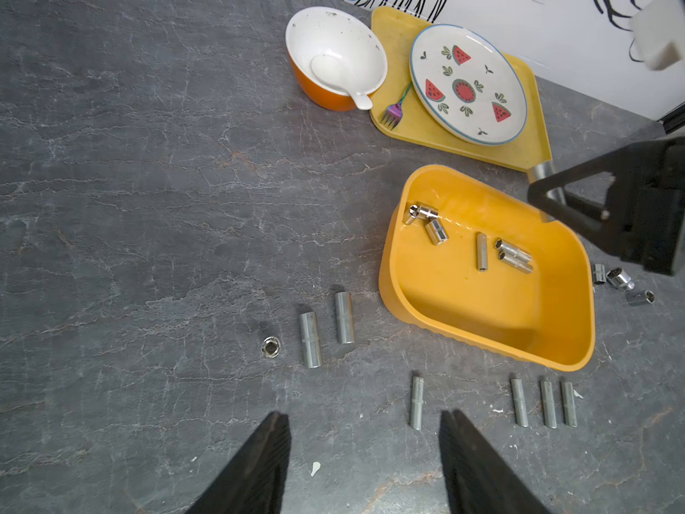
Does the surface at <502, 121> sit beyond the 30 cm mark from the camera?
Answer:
yes
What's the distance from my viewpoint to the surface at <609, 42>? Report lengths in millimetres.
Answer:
approximately 483 mm
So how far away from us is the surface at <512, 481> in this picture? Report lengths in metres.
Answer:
approximately 0.060 m
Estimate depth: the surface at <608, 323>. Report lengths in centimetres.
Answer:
approximately 38.4 cm
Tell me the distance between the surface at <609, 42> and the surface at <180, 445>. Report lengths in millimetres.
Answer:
approximately 825 mm
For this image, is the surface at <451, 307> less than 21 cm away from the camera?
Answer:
no
